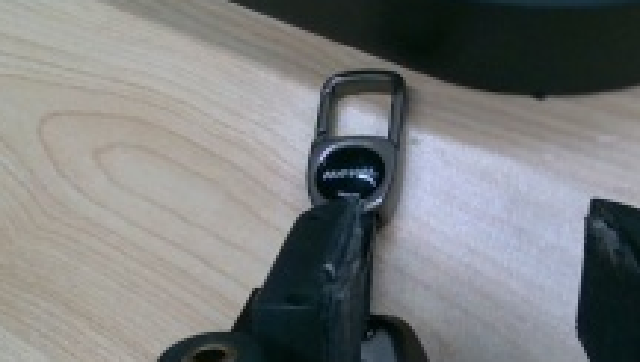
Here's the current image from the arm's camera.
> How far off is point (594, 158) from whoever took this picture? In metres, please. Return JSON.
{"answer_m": 0.142}
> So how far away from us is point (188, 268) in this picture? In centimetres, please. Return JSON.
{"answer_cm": 15.2}
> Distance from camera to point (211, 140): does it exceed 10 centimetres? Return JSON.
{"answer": true}
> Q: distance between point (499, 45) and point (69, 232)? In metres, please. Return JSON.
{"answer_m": 0.111}
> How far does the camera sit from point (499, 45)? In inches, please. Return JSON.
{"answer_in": 5.6}
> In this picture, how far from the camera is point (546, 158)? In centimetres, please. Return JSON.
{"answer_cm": 14.5}
